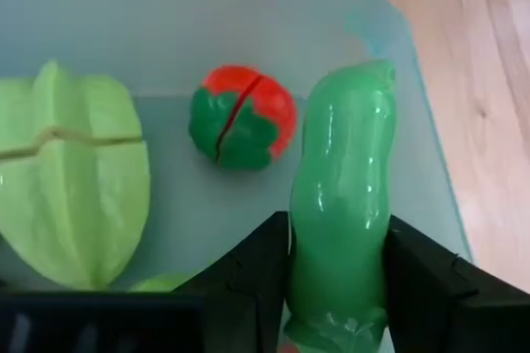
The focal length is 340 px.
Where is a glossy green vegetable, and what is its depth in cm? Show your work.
Location: (340, 163)
Edge pixels: (290, 204), (388, 208)
Span in pixels = √((388 - 290)² + (208 - 204)²) = 98 px
Real span ≈ 2.5 cm
Distance from the camera = focal length · real span / span in pixels = 340 · 2.5 / 98 = 8.7 cm
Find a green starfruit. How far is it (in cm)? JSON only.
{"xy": [57, 175], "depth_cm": 10.3}
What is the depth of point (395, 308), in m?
0.081
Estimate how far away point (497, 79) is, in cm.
23.6
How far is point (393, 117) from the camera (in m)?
0.089
